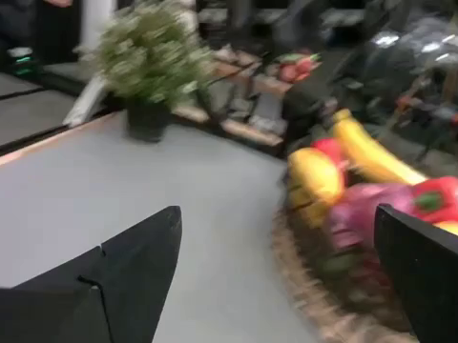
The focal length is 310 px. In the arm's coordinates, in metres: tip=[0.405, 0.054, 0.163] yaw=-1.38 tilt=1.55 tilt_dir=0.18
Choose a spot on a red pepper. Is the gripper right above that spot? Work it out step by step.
Red pepper: pixel (452, 199)
Spot straight below the gripper: below the picture
Error right in the picture: about 0.214 m
Error up in the picture: about 0.193 m
Picture right, in the arm's axes = (cos(yaw), sin(yaw)) = (cos(-1.38), sin(-1.38)) = (0.190, -0.982)
Picture up, in the arm's axes = (-sin(yaw), cos(yaw)) = (0.982, 0.190)
Move = error right * picture right + error up * picture up = 0.214 * (0.190, -0.982) + 0.193 * (0.982, 0.190) = (0.230, -0.173) m
Target = tip + move = (0.405, 0.054) + (0.230, -0.173) = (0.635, -0.119) m
Length of the move = sqrt(0.230^2 + (-0.173)^2) = 0.288 m
Lined up (within 0.02 m)? 0.288 >= 0.02, so no
